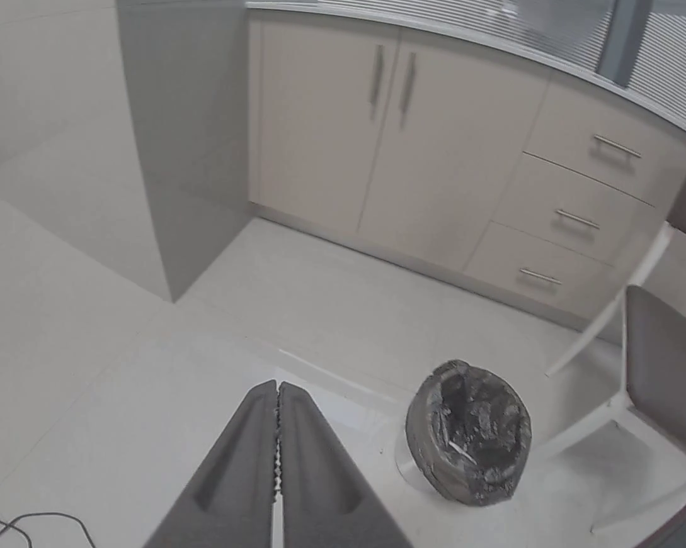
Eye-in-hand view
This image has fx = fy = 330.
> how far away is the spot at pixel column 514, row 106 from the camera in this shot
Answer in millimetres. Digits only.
706
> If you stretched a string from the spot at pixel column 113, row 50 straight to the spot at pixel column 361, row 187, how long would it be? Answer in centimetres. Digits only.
76.0
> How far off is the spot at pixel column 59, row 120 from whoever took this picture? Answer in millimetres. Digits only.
526
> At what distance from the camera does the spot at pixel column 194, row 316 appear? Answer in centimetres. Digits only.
90.6
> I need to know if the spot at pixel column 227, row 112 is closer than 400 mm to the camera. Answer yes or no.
No.
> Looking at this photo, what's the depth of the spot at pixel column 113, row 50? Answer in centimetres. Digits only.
37.9
